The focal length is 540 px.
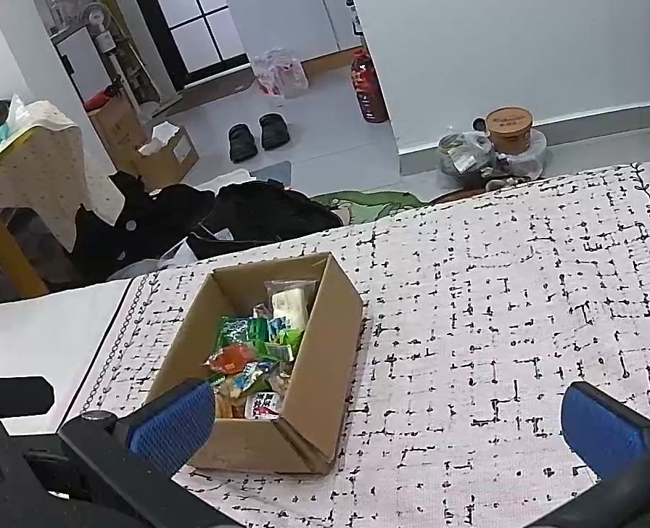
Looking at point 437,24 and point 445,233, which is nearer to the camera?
point 445,233

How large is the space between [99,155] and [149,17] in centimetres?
161.1

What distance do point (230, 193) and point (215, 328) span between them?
35.64 inches

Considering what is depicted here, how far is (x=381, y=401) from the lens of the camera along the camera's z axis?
504 mm

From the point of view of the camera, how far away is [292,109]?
8.008ft

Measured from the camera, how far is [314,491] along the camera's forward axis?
451 mm

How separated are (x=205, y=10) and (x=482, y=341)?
3.153 meters

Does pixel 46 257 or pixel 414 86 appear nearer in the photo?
pixel 414 86

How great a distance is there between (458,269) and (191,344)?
0.989 feet

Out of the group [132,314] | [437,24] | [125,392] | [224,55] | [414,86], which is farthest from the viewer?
[224,55]

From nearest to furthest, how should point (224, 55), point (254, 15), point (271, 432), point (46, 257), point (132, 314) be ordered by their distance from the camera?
point (271, 432) < point (132, 314) < point (46, 257) < point (254, 15) < point (224, 55)

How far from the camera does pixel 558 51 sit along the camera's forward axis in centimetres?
137.9

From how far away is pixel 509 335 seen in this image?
50.1 cm

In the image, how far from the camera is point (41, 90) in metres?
1.689

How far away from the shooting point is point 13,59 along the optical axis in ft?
5.063

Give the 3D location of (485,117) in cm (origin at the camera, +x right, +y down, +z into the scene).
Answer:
(45.6, -42.3, 147.1)

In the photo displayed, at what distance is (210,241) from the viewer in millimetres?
1332

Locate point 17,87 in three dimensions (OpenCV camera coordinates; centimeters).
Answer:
(-109.5, -60.2, 161.3)

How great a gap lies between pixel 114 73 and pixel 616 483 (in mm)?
3435

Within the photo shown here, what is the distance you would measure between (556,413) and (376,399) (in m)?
0.170

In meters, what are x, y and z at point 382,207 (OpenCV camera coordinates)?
(0.169, -0.166, 1.593)

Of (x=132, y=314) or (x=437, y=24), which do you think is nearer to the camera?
(x=132, y=314)

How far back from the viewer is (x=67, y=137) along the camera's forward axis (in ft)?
3.743
